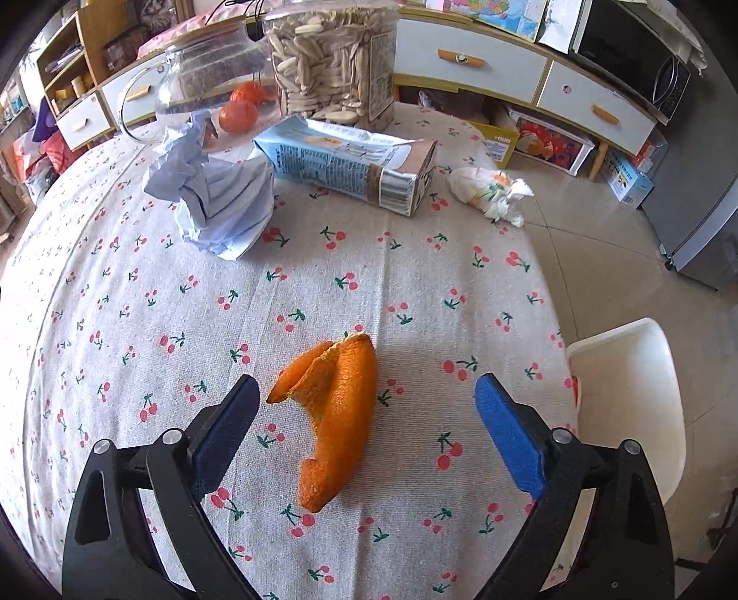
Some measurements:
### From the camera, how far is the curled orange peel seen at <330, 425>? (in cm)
10.3

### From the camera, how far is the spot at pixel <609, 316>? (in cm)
51.3

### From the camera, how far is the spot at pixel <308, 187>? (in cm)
18.7

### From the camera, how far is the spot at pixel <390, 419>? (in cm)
12.1

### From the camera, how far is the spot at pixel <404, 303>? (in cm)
14.9

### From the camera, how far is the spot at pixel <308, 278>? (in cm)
15.4

